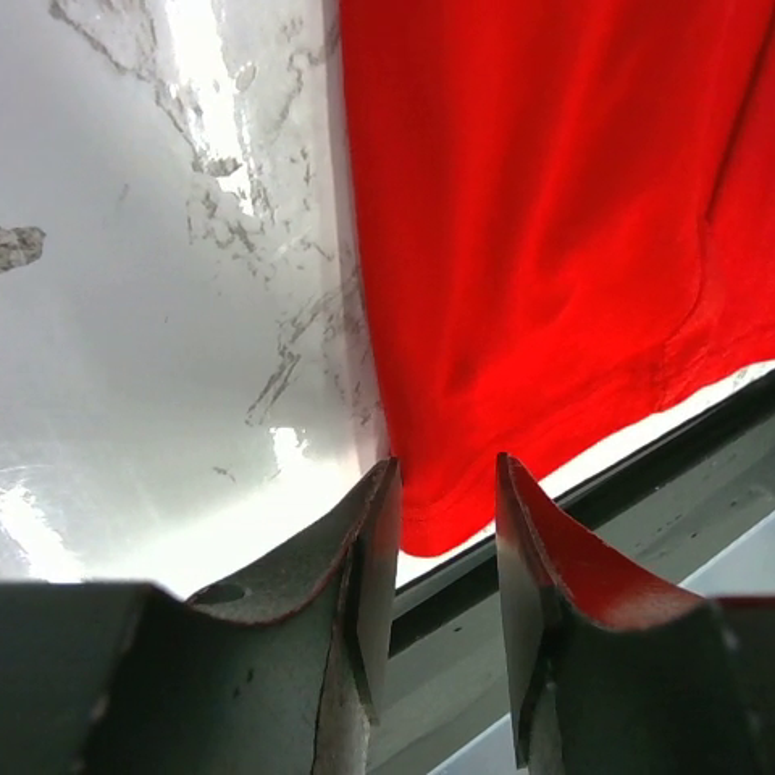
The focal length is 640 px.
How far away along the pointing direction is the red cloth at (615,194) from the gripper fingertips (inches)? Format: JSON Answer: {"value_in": 2.4}
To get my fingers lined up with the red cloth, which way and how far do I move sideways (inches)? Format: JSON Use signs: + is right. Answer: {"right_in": 1.7}
